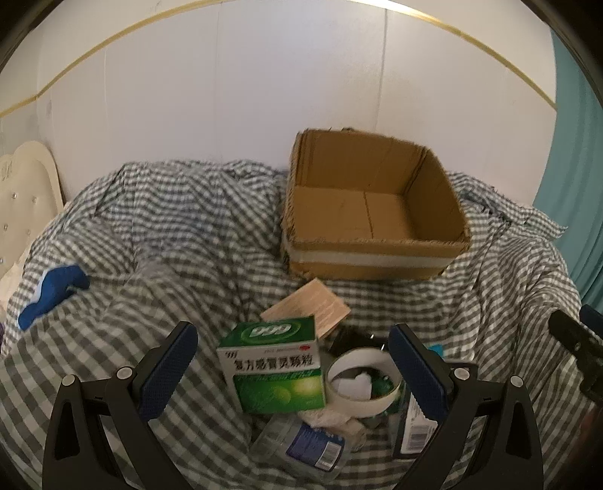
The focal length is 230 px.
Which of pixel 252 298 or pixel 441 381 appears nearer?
pixel 441 381

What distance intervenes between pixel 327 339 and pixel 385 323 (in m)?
0.092

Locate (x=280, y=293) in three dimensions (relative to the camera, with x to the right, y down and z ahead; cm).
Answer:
(-2.0, 5.3, 31.5)

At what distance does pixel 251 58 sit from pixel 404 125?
35.9cm

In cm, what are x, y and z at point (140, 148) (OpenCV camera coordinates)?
(-38.0, -26.0, 42.8)

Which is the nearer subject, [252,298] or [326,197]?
[252,298]

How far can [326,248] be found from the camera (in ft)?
0.860

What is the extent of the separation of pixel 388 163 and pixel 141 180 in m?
0.507

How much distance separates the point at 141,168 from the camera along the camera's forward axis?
42.6 centimetres

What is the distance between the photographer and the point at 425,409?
0.209 feet

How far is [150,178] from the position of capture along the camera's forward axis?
414mm

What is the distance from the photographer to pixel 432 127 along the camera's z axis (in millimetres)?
402

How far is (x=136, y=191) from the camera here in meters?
0.396

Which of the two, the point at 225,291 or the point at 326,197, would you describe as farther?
the point at 326,197

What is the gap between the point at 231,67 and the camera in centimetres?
32.7

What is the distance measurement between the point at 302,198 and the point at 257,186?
8.6 cm

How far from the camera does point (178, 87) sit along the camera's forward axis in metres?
0.339
